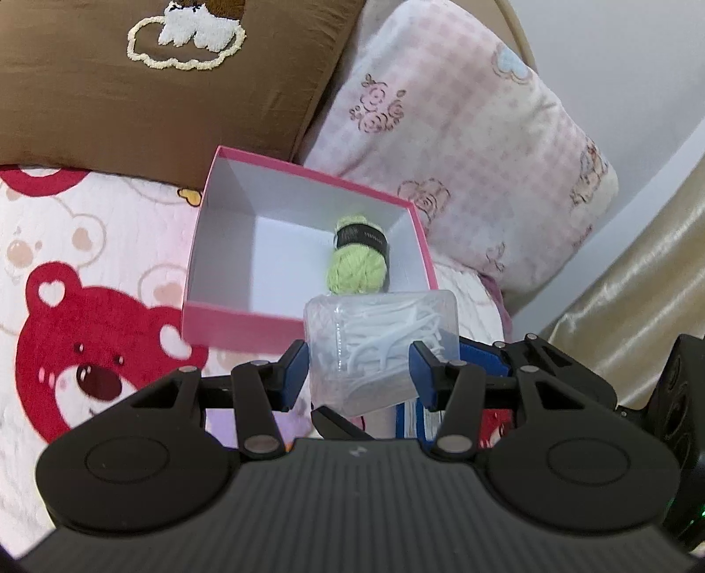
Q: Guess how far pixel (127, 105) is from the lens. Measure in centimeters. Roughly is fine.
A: approx. 30 centimeters
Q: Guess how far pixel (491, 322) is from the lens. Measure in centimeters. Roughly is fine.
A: approx. 59 centimeters
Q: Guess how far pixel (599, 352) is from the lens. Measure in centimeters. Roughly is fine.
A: approx. 67 centimeters
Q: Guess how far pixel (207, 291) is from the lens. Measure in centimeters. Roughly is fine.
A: approx. 37 centimeters
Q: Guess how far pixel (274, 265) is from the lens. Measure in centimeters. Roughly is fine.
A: approx. 44 centimeters
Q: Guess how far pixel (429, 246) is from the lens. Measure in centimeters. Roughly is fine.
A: approx. 59 centimeters
